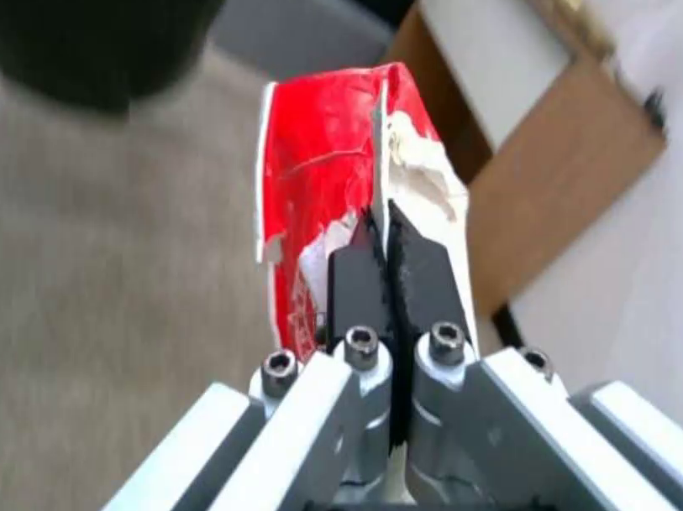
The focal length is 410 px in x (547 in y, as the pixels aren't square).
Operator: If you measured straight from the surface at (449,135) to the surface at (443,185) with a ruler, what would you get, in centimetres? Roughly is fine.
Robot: 101cm
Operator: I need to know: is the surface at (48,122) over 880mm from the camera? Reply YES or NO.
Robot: NO
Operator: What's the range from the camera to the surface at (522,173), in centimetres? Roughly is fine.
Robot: 67cm
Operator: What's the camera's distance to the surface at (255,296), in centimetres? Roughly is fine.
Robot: 62cm
